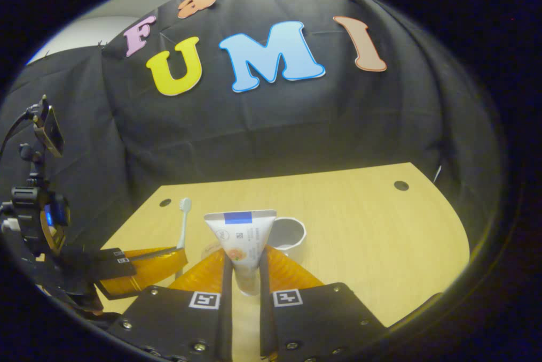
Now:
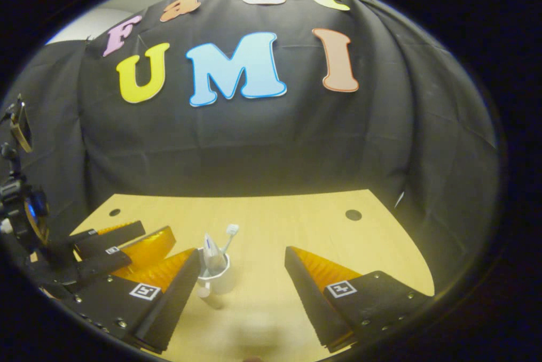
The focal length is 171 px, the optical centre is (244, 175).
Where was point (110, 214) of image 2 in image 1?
[160, 204]
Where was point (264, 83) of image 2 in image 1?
[303, 66]
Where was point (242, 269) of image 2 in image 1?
[310, 240]
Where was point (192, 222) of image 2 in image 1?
[251, 201]
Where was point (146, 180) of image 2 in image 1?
[194, 168]
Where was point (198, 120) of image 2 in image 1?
[243, 105]
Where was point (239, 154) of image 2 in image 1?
[288, 134]
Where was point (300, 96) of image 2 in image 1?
[338, 77]
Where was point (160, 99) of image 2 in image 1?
[200, 89]
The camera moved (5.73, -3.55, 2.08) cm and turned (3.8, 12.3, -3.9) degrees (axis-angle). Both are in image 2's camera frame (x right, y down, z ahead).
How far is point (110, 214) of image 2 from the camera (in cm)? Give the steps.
Match in image 1: (160, 204)
Lens distortion: too large to triangulate
Depth ≈ 48.4 cm
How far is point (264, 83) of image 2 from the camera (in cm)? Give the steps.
Match in image 1: (303, 66)
Lens distortion: too large to triangulate
Depth ≈ 48.9 cm
